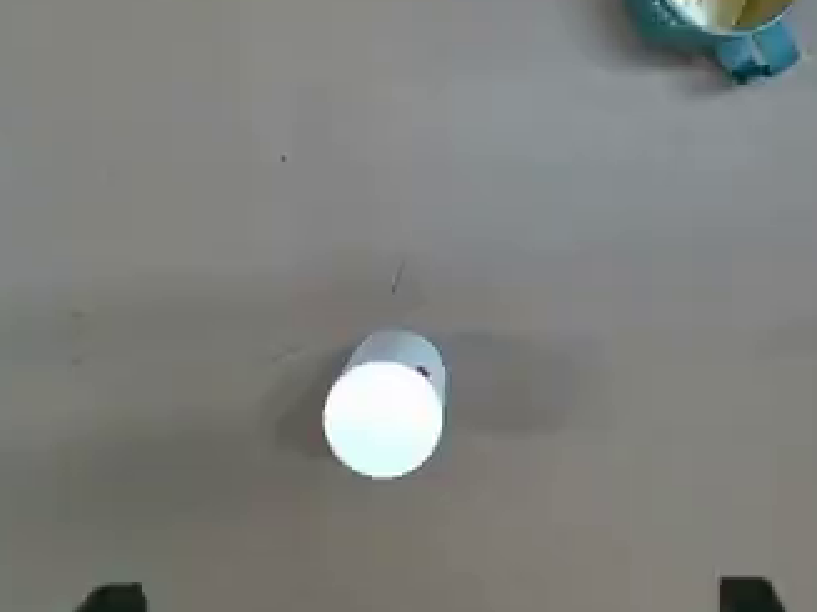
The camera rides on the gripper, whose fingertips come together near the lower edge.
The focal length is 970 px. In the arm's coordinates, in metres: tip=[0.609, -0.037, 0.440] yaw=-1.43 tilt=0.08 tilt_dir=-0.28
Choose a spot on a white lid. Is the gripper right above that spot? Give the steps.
White lid: at (383, 410)
Spot straight below the gripper: (461, 308)
Offset right in the image ≈ -0.038 m
Offset up in the image ≈ -0.038 m
Image right, in the arm's axes = (cos(yaw), sin(yaw)) = (cos(-1.43), sin(-1.43)) = (0.140, -0.990)
Image up, in the arm's axes = (-sin(yaw), cos(yaw)) = (0.990, 0.140)
Move = offset right * image right + offset up * image up = -0.038 * (0.140, -0.990) + (-0.038) * (0.990, 0.140) = (-0.043, 0.032) m
Goal = tip + move = (0.609, -0.037) + (-0.043, 0.032) = (0.566, -0.005) m
Length of the move = sqrt((-0.043)^2 + 0.032^2) = 0.054 m
Lined up (within 0.02 m)? 0.054 >= 0.02, so no
